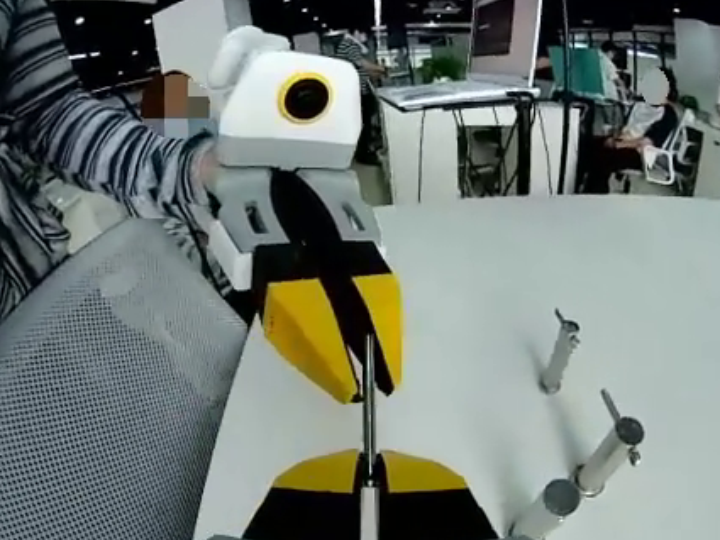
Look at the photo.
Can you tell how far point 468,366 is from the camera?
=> 272 millimetres
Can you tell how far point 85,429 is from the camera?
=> 169 millimetres
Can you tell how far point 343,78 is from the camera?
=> 158 millimetres
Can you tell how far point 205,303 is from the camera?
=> 312 millimetres
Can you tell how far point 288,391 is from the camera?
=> 271 millimetres
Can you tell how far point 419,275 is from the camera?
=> 392 millimetres
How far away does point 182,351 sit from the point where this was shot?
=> 269 millimetres
